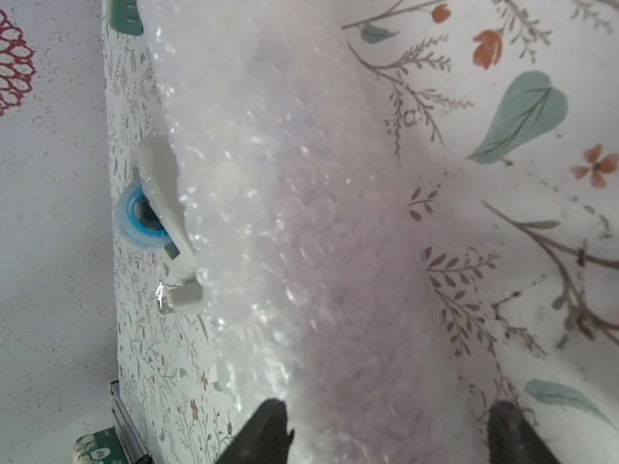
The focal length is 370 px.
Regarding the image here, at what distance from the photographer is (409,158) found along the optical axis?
141mm

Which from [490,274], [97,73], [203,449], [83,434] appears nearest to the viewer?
[490,274]

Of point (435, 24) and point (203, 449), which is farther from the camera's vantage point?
point (203, 449)

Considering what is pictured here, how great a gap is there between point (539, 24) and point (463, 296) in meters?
0.09

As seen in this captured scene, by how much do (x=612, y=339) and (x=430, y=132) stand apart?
8.4cm

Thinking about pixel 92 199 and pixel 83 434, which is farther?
pixel 83 434

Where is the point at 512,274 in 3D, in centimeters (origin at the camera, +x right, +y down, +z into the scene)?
(6.5, 1.3, 11.0)

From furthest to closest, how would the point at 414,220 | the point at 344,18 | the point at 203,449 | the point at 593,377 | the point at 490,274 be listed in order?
the point at 203,449, the point at 344,18, the point at 414,220, the point at 490,274, the point at 593,377

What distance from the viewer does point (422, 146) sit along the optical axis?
0.14m

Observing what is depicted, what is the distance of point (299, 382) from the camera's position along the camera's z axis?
123 mm

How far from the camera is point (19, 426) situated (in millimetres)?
699

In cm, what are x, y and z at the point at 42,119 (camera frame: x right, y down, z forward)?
(-39.3, -16.2, 65.7)

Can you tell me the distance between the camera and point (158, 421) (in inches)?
19.85

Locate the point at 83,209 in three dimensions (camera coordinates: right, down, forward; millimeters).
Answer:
(-355, -37, 698)

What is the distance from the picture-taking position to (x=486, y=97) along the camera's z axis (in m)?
0.11

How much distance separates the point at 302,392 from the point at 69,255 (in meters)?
0.69

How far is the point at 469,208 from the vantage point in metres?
0.12

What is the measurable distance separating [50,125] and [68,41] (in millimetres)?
125

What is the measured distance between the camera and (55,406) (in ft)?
2.36

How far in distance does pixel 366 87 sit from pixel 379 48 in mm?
16

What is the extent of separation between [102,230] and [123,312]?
159 millimetres

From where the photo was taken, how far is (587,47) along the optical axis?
8.6 centimetres

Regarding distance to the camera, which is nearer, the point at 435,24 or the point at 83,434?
the point at 435,24
